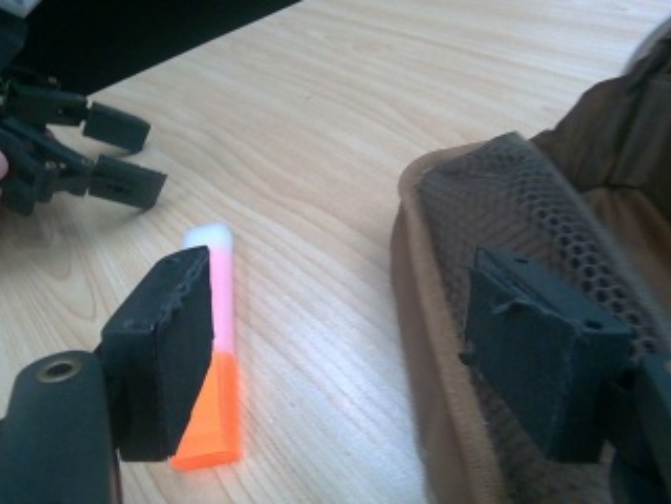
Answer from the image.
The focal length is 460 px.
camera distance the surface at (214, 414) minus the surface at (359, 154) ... -127mm
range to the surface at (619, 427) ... 69mm
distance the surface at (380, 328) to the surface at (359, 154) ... 131mm
